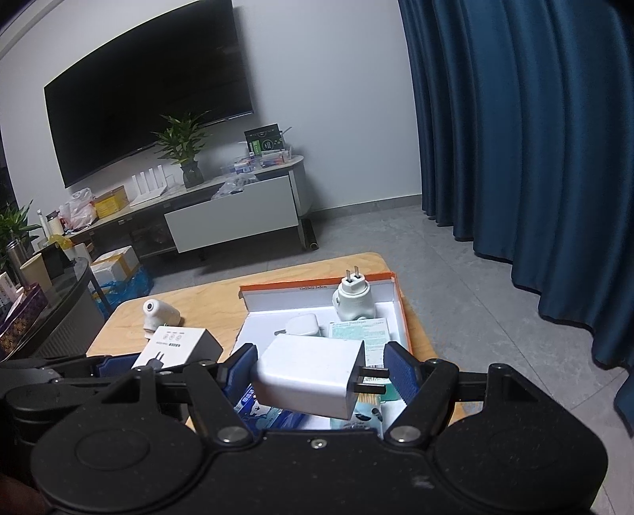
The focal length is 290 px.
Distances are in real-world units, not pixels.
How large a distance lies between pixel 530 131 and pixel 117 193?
7.072 feet

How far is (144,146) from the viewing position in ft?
4.567

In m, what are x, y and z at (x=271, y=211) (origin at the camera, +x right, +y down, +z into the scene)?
(-0.209, -0.305, 1.272)

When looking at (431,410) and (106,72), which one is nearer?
(431,410)

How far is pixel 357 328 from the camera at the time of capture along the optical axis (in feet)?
1.095

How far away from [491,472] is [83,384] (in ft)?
0.539

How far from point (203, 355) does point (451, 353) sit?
76.4 centimetres

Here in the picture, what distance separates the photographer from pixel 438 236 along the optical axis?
1.396 m

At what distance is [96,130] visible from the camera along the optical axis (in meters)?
1.284

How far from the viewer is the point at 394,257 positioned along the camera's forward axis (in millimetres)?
1296

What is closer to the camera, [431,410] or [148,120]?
[431,410]

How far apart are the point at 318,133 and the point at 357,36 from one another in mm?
658

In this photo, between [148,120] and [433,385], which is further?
[148,120]

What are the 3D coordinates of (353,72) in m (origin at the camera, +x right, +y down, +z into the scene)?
(0.195, -1.179, 1.365)

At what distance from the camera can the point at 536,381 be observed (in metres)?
0.601

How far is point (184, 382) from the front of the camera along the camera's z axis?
8.2 cm

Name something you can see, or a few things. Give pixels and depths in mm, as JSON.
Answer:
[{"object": "white charger", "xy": [308, 375], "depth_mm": 112}]

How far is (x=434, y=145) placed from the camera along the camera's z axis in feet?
4.149
